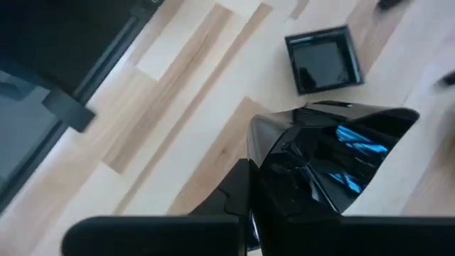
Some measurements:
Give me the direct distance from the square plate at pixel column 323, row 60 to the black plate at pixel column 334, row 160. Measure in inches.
I get 5.9 in.
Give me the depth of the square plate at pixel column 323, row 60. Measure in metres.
Roughly 0.226 m from the viewpoint.
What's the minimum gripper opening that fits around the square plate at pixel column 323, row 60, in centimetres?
The square plate at pixel column 323, row 60: about 6.2 cm.
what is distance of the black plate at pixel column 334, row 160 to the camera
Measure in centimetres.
Estimated at 10.8 cm.
